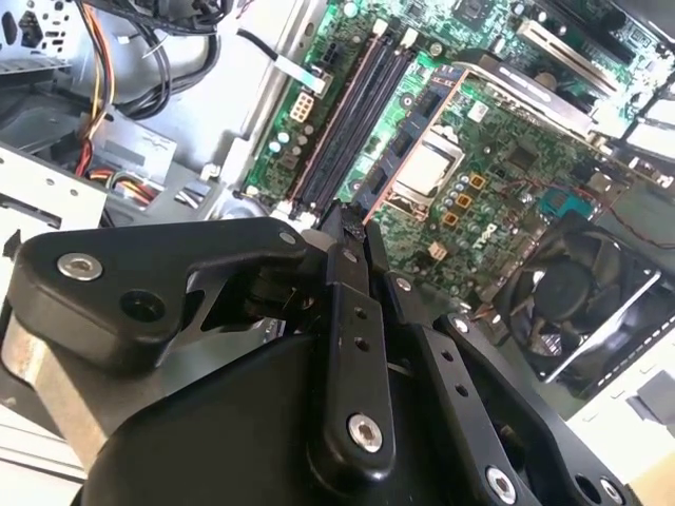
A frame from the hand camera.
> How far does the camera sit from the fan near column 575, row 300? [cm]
26.2 centimeters
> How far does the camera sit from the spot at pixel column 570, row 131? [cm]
25.2 centimeters
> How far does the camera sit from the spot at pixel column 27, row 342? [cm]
6.7 centimeters
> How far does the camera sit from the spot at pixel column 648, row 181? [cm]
28.0 centimeters
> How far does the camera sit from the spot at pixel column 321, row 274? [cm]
11.6 centimeters
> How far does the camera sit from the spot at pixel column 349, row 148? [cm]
31.7 centimeters
